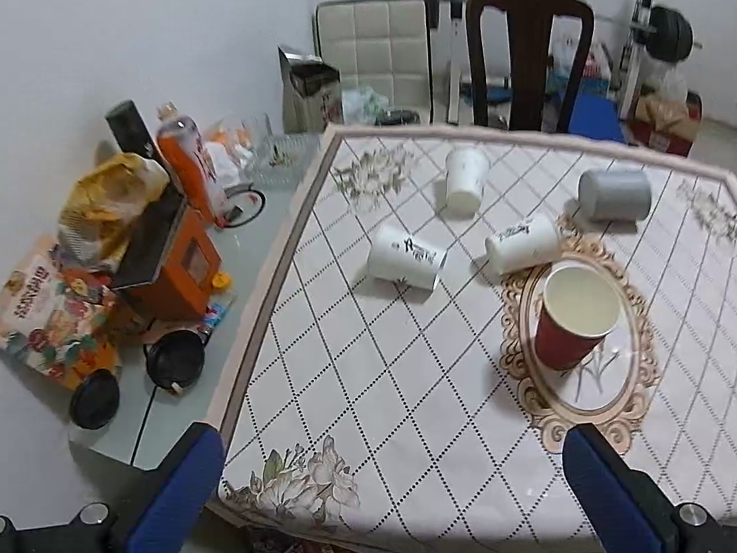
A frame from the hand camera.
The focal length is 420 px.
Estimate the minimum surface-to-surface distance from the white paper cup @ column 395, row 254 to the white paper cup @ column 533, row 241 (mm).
60 mm
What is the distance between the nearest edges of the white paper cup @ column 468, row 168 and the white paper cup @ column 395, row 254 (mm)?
113 mm
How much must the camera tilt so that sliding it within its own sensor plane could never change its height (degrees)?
39 degrees
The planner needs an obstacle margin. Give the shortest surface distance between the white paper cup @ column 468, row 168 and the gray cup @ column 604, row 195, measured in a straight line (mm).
144 mm
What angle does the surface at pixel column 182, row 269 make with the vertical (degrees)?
0 degrees
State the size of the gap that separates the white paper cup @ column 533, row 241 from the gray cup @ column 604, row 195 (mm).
107 mm
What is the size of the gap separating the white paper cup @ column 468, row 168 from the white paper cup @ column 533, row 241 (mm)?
82 mm
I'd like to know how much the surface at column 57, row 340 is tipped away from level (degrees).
62 degrees
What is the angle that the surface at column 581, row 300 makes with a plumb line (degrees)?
85 degrees
